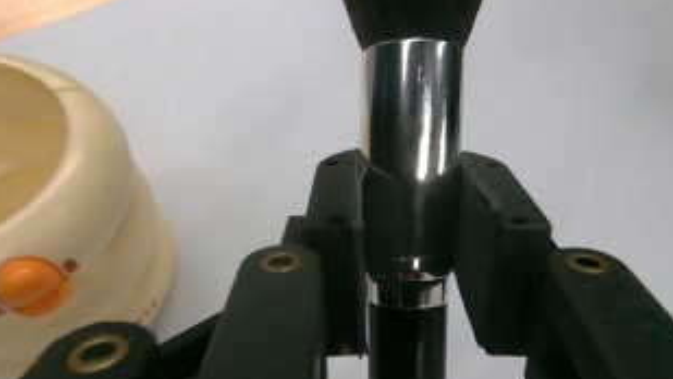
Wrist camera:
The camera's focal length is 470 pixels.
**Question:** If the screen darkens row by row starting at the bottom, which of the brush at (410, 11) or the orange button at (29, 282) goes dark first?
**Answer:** the orange button

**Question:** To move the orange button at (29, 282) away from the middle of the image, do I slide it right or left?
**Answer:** left

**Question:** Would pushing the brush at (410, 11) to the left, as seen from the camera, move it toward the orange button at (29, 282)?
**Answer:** yes

